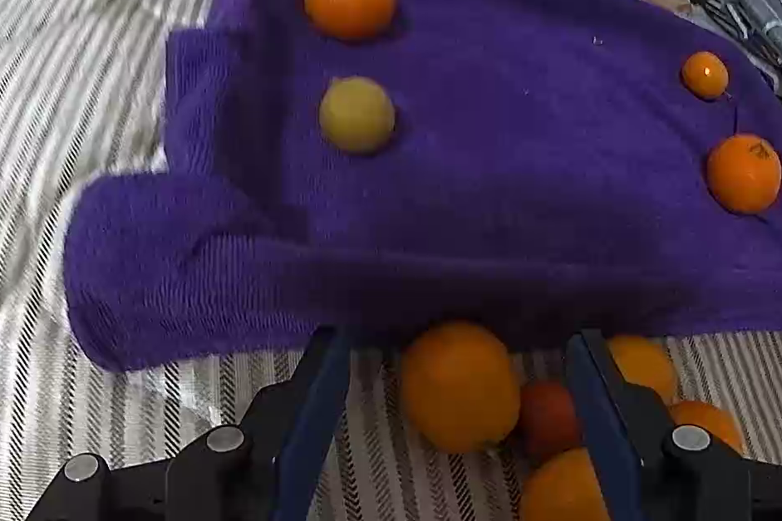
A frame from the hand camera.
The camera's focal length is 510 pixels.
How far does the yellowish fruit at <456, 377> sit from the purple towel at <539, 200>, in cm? 9.6
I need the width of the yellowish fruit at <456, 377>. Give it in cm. 3.0
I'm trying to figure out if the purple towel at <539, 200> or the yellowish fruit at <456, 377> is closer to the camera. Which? yellowish fruit
